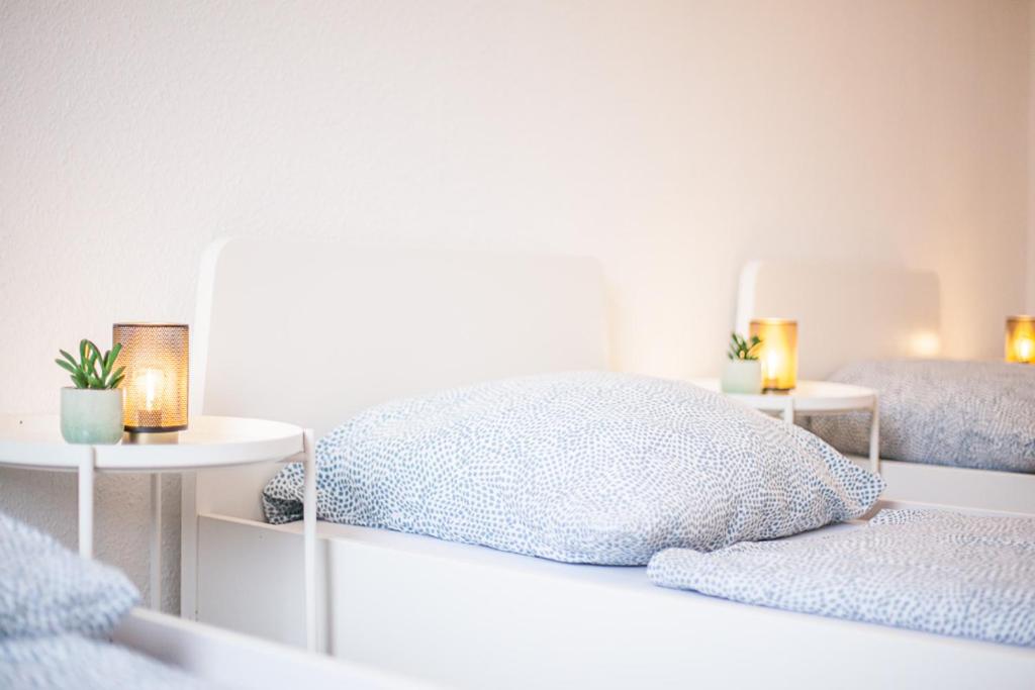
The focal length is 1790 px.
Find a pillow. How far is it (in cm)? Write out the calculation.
Location: (578, 470)
Endpoints: (284, 470), (878, 480)
Apparent size = sqrt((878 - 284)^2 + (480 - 470)^2) = 594 px
True size: about 87.0 cm
Distance from the camera = focal length * true size / apparent size = 1790 * 87.0 / 594 = 262.2 cm
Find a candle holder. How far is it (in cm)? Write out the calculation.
Location: (154, 380)
Endpoints: (152, 324), (157, 441)
Apparent size = sqrt((157 - 152)^2 + (441 - 324)^2) = 117 px
True size: about 16.4 cm
Distance from the camera = focal length * true size / apparent size = 1790 * 16.4 / 117 = 250.9 cm
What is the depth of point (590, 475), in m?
2.50
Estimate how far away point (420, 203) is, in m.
3.28
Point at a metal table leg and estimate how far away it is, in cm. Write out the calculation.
Location: (310, 539)
Endpoints: (308, 429), (312, 651)
Apparent size = sqrt((312 - 308)^2 + (651 - 429)^2) = 222 px
True size: about 31.3 cm
Distance from the camera = focal length * true size / apparent size = 1790 * 31.3 / 222 = 252.4 cm
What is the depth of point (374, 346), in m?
3.07
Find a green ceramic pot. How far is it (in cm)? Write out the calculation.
Location: (91, 415)
Endpoints: (61, 412), (121, 418)
Apparent size = sqrt((121 - 61)^2 + (418 - 412)^2) = 60 px
True size: about 7.9 cm
Distance from the camera = focal length * true size / apparent size = 1790 * 7.9 / 60 = 235.7 cm
